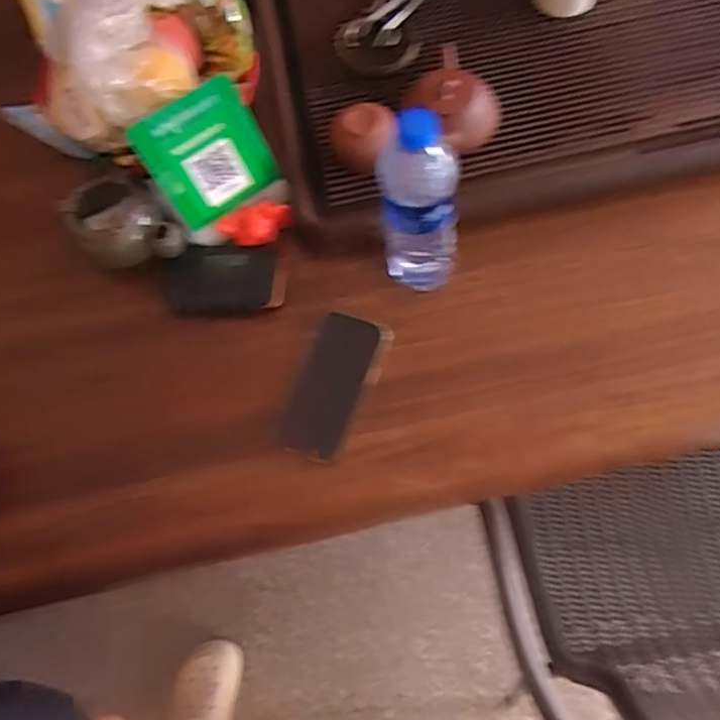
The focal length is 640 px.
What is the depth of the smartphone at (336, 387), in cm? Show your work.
Edges: (362, 318), (304, 455)
Real size across the view ≈ 14.9 cm
Size in pixels = √((362 − 304)² + (455 − 318)²) = 149 px
Depth = focal length × real size / size in pixels = 640 × 14.9 / 149 = 64.0 cm
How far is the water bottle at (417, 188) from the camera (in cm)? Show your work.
Edges: (416, 107), (416, 290)
Real size across the view ≈ 16.6 cm
Size in pixels = 290 − 107 = 183 px
Depth = focal length × real size / size in pixels = 640 × 16.6 / 183 = 58.1 cm
